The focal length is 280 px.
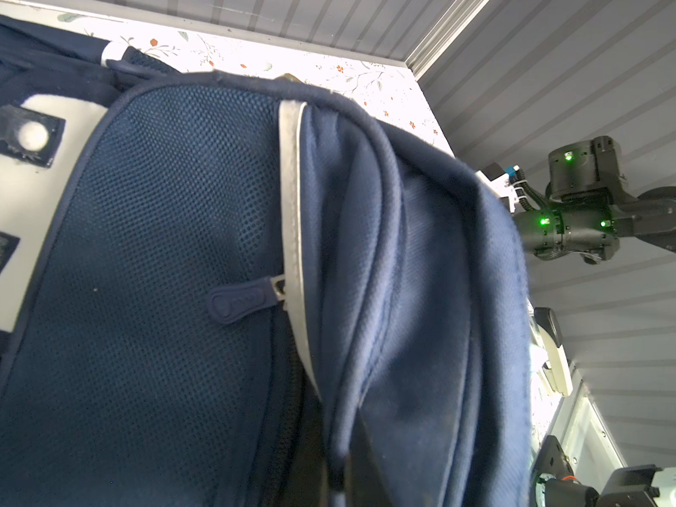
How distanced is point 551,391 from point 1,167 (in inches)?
29.46

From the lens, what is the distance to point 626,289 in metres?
0.53

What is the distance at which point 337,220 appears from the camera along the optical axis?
0.08 metres

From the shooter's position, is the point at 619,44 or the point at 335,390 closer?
the point at 335,390

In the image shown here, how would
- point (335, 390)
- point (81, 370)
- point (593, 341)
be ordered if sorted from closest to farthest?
point (335, 390) → point (81, 370) → point (593, 341)

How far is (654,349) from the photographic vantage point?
0.53 m

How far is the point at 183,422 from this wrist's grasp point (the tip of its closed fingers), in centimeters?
5.0

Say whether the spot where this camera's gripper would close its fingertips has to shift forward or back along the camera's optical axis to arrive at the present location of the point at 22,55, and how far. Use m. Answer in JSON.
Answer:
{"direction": "forward", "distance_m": 0.127}

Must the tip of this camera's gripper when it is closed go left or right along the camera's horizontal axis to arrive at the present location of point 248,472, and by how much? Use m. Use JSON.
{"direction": "left", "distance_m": 0.026}

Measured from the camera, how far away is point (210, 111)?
3.89 inches

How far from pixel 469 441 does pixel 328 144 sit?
8.6cm

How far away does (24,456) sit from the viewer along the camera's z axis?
11.5 cm

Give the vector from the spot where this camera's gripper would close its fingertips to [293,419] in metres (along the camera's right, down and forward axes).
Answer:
(-0.011, -0.005, -0.010)

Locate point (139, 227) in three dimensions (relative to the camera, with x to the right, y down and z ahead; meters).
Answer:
(-0.075, -0.009, 0.105)

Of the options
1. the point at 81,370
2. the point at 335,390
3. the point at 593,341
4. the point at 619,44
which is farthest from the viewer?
the point at 593,341

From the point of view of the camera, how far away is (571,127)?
1.719 feet

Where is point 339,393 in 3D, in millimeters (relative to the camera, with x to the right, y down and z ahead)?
(0, 32, 70)

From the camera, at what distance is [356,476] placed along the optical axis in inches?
2.43

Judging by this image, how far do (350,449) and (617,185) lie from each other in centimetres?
44.1

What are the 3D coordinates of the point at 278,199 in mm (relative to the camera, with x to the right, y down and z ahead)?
(-19, -16, 92)

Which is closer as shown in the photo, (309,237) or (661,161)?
(309,237)

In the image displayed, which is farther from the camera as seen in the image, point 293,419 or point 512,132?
point 512,132

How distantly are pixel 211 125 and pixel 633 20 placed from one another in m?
0.67

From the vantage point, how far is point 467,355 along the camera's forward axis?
7.7 cm

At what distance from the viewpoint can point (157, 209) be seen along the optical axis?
0.10 metres

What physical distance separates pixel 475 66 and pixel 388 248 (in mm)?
709

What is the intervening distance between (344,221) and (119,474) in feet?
0.39
